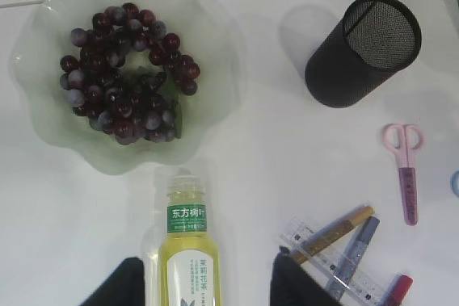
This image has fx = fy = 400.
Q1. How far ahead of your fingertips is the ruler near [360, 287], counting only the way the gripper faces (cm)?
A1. 27.0

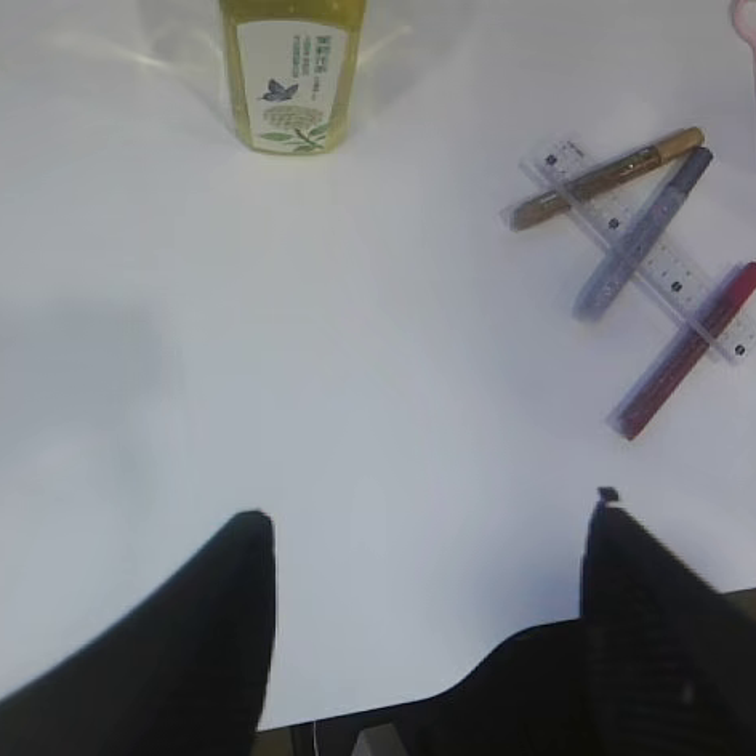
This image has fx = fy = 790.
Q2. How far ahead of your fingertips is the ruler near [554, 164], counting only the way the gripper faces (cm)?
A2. 35.6

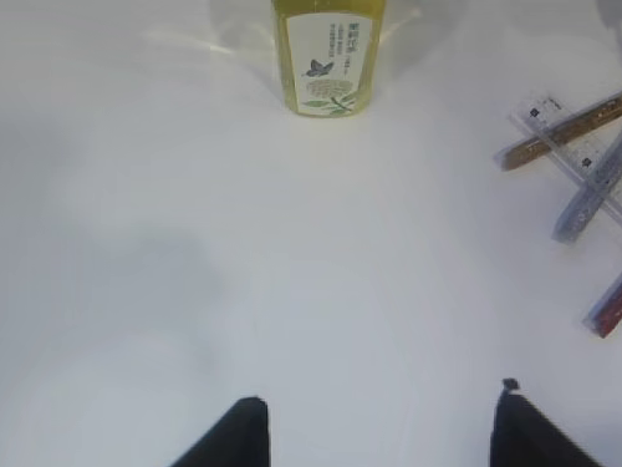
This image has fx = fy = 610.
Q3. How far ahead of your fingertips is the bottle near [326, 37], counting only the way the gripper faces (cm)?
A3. 24.7

